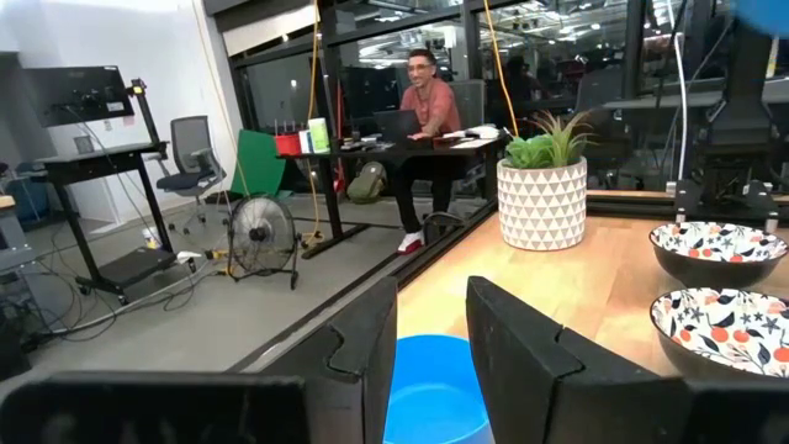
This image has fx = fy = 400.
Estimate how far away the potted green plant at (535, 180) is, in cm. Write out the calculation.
Real size: about 12.5 cm
Opposite edges: (498, 179), (585, 182)
Size in pixels = sqrt((585 - 498)^2 + (182 - 179)^2) = 87 px
Depth = focal length * real size / size in pixels = 400 * 12.5 / 87 = 57.5 cm
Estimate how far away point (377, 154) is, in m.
2.233
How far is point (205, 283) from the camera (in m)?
2.727
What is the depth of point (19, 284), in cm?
219.1
